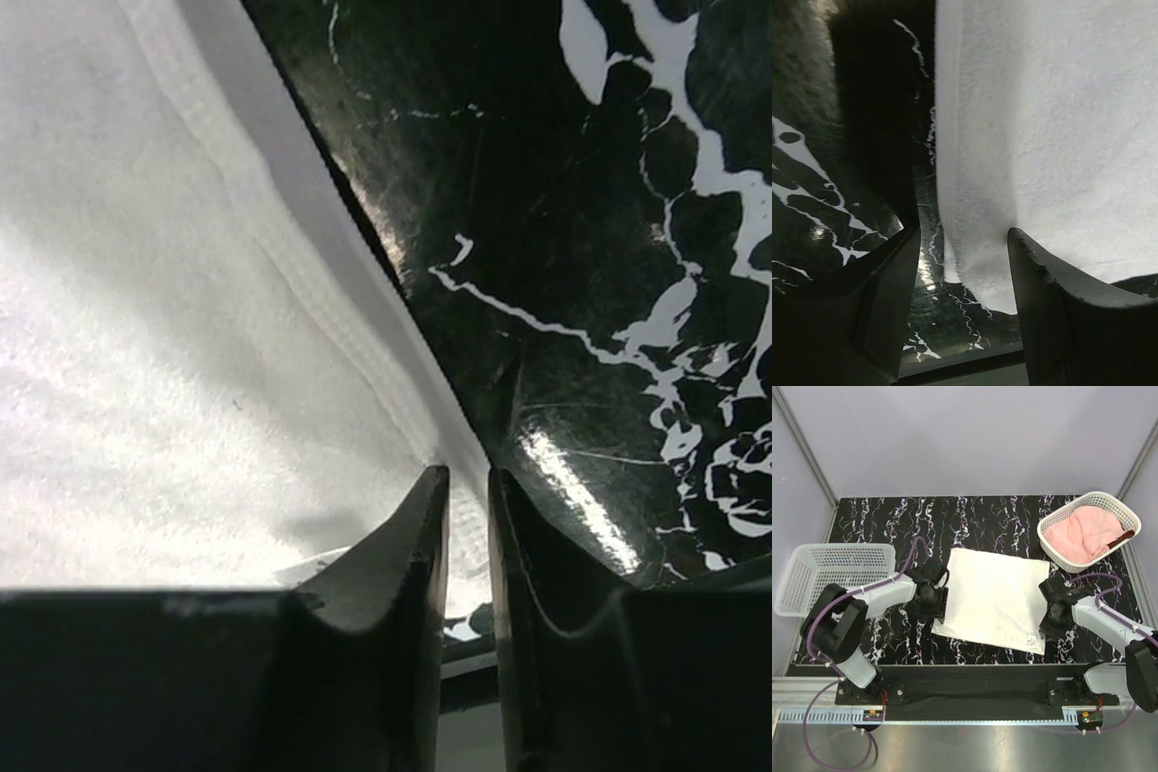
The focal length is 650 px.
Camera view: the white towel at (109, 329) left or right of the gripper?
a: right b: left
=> b
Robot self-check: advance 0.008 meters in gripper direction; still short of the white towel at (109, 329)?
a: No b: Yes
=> b
